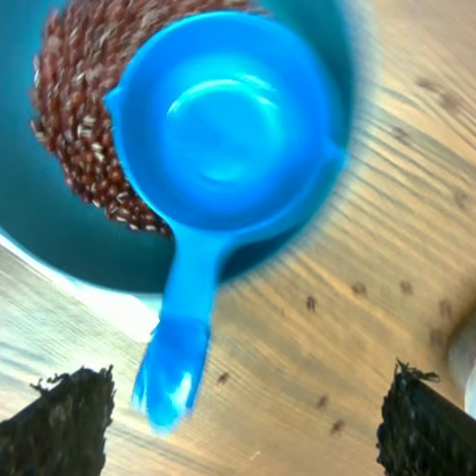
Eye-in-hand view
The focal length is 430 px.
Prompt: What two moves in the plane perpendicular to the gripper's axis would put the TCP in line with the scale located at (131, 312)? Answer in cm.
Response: left 7.8cm and down 8.6cm

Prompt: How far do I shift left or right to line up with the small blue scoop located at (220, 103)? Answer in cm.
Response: left 1.7cm

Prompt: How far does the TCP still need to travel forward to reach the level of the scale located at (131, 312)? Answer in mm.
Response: 155mm

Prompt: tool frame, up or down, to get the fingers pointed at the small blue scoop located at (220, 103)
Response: up

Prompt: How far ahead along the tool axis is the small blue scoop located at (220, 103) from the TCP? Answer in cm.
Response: 14.6cm

